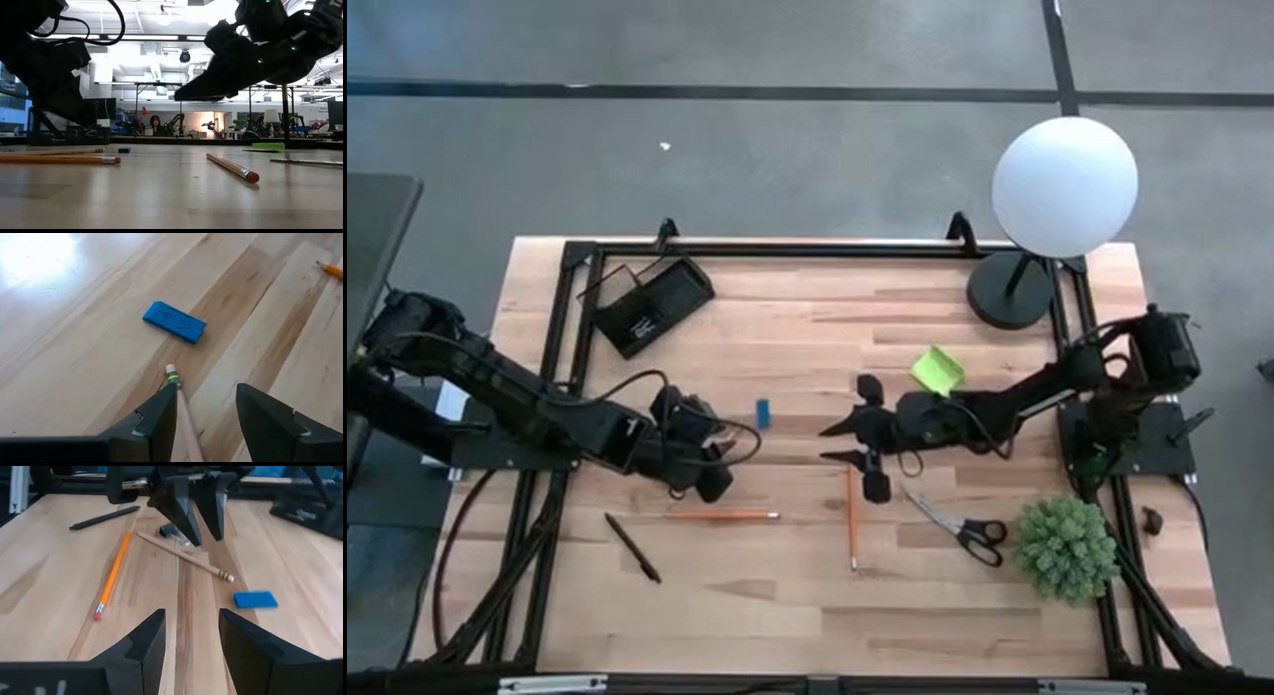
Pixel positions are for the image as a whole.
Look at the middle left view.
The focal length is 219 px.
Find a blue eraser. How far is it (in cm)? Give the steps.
Position in the image: (175, 321)
Edge pixels: (148, 308), (201, 334)
Size in the image = √((201 − 148)² + (334 − 308)²) = 59 px
Actual size ≈ 5.0 cm
Depth = focal length × actual size ÷ size in the image = 219 × 5.0 ÷ 59 = 18.6 cm
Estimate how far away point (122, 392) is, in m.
0.159
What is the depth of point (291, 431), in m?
0.061
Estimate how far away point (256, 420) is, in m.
0.082
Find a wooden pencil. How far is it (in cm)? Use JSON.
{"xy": [183, 415], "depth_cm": 15.5}
